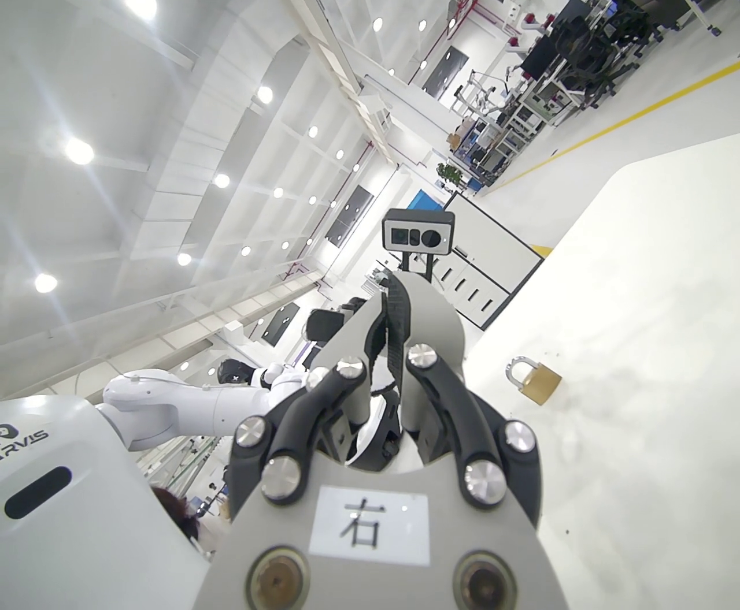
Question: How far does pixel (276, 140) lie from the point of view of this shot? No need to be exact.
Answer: That's 4.6m.

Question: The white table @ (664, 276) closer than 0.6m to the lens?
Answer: Yes.

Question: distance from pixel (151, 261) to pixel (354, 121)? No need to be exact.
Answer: About 5.1m.

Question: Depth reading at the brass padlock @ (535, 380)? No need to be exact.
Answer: 0.3m.

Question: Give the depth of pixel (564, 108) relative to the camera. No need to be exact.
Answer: 4.9m.

